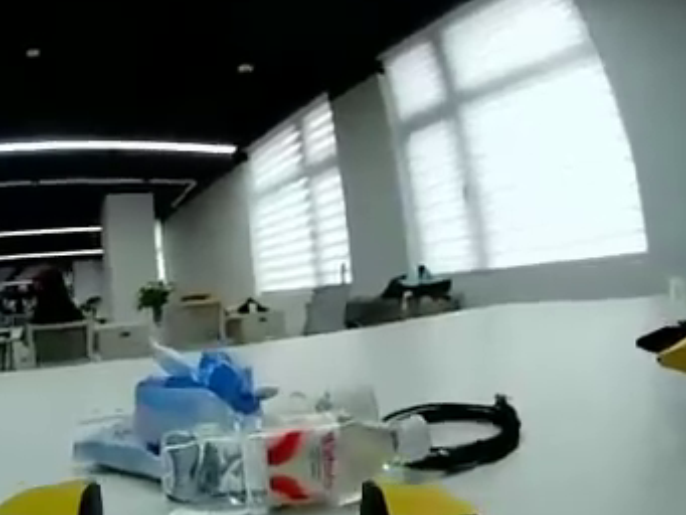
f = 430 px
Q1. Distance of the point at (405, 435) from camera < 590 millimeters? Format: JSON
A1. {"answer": true}

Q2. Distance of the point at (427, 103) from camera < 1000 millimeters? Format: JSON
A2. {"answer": false}

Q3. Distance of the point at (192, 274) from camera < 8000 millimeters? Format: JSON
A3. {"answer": true}

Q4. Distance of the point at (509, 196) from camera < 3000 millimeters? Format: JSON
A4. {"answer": true}

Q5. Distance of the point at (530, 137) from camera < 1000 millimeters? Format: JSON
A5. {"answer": false}

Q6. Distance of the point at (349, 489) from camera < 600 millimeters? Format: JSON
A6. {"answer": true}

